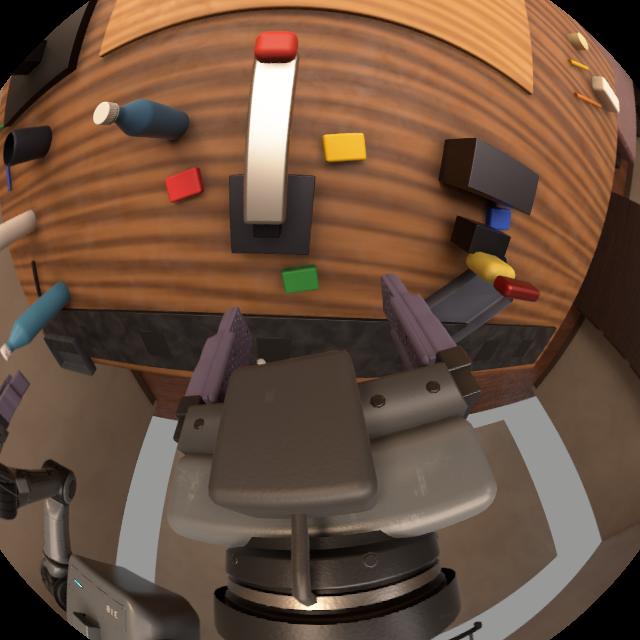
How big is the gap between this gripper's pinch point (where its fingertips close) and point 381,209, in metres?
0.288

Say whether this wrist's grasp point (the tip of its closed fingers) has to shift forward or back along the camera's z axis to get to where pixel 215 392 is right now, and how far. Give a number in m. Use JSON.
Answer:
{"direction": "back", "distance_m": 0.061}

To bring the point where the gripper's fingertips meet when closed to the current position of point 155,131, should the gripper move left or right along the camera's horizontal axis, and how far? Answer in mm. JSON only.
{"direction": "left", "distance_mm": 206}

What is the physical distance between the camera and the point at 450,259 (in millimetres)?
417

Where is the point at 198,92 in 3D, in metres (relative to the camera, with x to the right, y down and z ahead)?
(-0.188, -0.353, 0.211)

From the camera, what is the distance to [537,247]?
0.397 metres

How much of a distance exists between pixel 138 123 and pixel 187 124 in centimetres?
11.8

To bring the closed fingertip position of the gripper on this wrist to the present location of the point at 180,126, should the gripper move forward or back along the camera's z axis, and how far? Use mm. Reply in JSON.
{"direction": "forward", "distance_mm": 65}

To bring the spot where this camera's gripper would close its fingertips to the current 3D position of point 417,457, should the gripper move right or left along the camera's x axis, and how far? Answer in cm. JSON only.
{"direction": "right", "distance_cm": 2.9}

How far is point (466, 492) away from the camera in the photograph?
0.037 m

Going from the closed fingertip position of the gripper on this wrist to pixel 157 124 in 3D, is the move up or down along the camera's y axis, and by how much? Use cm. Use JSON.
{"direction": "up", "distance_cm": 23.6}

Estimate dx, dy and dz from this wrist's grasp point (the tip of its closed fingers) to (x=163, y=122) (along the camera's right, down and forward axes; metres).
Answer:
(-0.196, -0.246, 0.023)

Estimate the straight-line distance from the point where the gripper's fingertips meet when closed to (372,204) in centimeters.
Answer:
28.2

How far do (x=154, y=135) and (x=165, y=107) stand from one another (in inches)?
1.65

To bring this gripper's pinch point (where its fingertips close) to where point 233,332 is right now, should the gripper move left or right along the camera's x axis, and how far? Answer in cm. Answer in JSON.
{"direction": "left", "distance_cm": 4.5}

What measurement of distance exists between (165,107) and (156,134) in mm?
40

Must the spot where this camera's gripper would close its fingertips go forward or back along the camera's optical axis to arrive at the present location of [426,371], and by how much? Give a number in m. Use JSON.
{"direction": "back", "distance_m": 0.088}

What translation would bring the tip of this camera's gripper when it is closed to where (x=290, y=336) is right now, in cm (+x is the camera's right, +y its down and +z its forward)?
(-5.6, 4.2, 33.1)

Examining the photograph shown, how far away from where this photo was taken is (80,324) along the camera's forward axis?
0.423m

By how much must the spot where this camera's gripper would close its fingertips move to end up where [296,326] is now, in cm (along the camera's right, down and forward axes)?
(-4.2, 2.1, 31.7)
